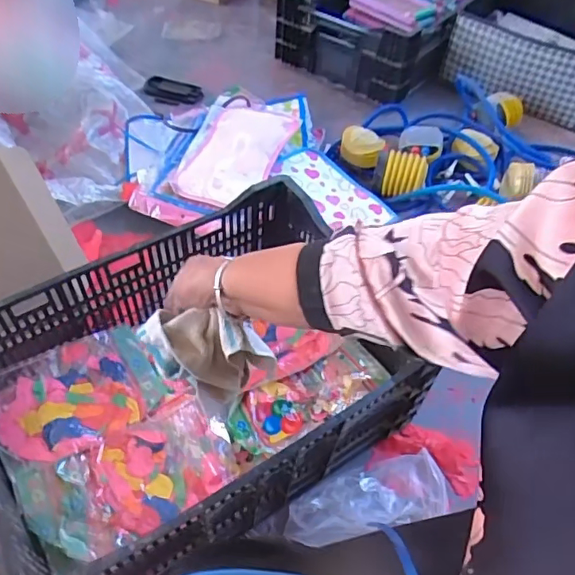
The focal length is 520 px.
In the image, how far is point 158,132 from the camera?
49.76 inches

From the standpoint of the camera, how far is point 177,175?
3.830ft

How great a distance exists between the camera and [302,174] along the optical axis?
1.214m

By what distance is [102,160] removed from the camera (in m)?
1.217

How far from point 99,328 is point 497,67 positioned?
123.1cm

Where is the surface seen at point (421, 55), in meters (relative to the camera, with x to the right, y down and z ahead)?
(0.339, -0.577, 1.461)

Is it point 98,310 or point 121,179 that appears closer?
point 98,310

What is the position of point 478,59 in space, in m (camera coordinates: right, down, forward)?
(0.493, -0.576, 1.489)

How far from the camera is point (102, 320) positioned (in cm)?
82.0

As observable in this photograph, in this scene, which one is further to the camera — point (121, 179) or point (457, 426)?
point (121, 179)

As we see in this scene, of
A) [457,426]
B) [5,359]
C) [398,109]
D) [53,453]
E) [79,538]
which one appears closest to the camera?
[79,538]

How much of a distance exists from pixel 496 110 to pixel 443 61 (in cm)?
29.7

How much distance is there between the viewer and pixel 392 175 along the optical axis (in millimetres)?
1211

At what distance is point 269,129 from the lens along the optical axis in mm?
1229

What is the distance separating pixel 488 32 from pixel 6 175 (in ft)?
4.016

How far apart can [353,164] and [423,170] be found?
182 millimetres

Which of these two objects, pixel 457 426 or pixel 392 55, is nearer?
pixel 457 426

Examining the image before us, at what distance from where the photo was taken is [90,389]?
767 millimetres

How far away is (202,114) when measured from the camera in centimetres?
128.2

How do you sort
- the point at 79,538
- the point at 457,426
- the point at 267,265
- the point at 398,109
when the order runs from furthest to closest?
1. the point at 398,109
2. the point at 457,426
3. the point at 79,538
4. the point at 267,265

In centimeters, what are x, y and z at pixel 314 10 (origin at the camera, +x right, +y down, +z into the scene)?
(6.6, -72.0, 152.8)

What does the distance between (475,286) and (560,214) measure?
2.07 inches

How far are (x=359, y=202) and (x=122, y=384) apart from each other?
67.1 centimetres
